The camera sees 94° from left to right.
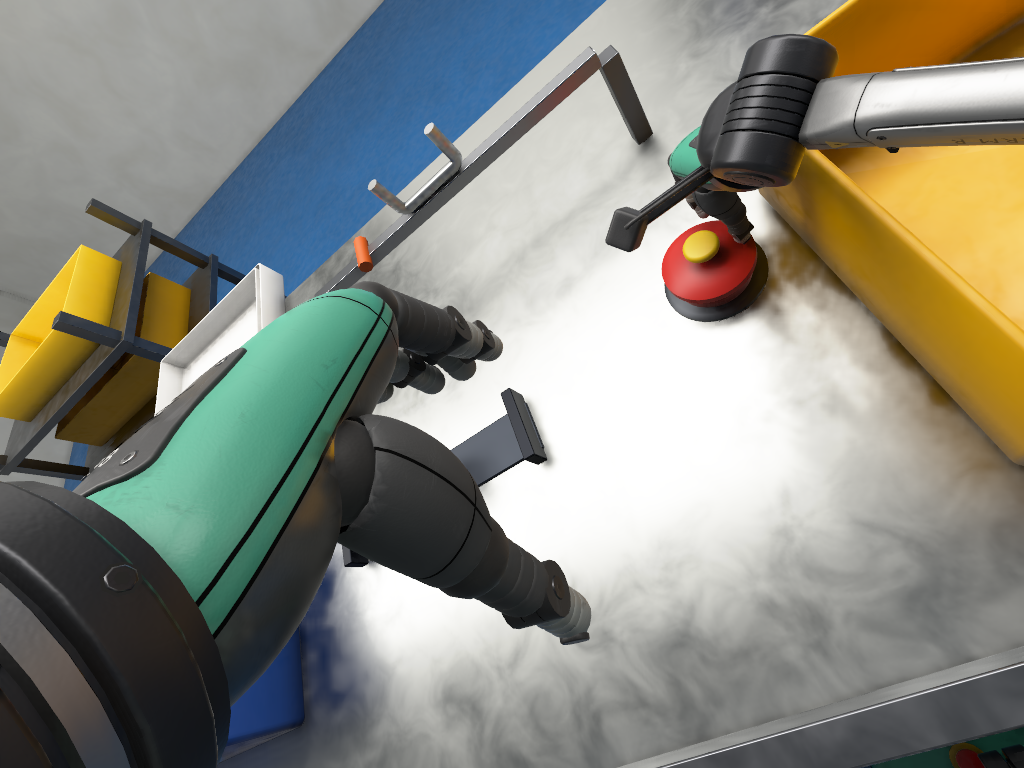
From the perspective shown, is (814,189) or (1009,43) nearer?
(814,189)

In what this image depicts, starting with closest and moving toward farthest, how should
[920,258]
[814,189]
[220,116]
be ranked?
1. [920,258]
2. [814,189]
3. [220,116]

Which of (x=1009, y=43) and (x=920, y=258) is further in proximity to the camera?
(x=1009, y=43)

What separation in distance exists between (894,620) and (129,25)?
491.0 cm

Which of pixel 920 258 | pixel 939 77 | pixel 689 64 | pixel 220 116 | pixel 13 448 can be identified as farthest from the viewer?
pixel 220 116

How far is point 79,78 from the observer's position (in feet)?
11.24

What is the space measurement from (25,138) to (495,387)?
16.539ft

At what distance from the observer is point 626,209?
340mm

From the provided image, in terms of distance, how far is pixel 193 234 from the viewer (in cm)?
428.9

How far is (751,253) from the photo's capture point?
19.08 inches

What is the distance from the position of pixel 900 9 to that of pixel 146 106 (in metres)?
4.88

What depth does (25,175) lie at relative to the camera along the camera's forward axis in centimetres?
379.2

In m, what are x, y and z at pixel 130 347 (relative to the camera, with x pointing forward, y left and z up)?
(1.593, 1.272, 0.122)

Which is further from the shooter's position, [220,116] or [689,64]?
[220,116]

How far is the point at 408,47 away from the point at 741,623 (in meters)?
3.72

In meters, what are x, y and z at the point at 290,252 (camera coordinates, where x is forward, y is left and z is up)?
(3.105, 1.440, 0.855)

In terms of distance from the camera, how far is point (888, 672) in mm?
365

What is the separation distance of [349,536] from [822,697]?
45.5cm

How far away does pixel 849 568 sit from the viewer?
397mm

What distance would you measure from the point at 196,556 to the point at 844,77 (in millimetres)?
330

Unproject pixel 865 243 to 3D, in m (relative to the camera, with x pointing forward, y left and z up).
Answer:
(0.372, -0.275, 0.109)

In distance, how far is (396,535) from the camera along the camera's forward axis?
99 millimetres

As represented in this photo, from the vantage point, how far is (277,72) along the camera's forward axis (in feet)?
12.33
